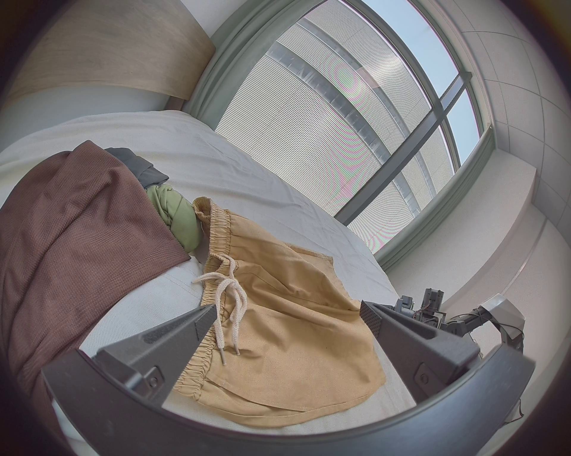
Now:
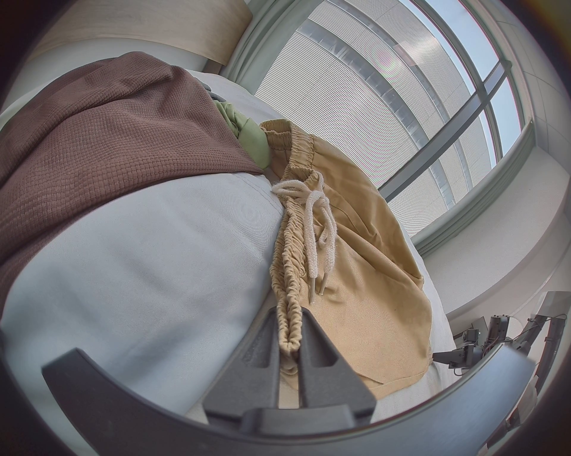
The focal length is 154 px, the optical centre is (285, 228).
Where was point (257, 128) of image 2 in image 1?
[187, 212]
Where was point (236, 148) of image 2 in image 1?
[168, 241]
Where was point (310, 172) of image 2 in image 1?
[223, 259]
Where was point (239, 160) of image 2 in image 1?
[168, 258]
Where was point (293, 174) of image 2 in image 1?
[212, 259]
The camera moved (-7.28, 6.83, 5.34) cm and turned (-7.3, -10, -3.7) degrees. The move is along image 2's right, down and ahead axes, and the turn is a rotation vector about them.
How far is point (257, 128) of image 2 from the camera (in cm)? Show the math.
In image 1: (187, 212)
Lens distortion: too large to triangulate
Depth by eye ≈ 17.2 cm
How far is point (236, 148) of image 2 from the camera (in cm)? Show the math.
In image 1: (168, 241)
Lens distortion: too large to triangulate
Depth by eye ≈ 14.7 cm
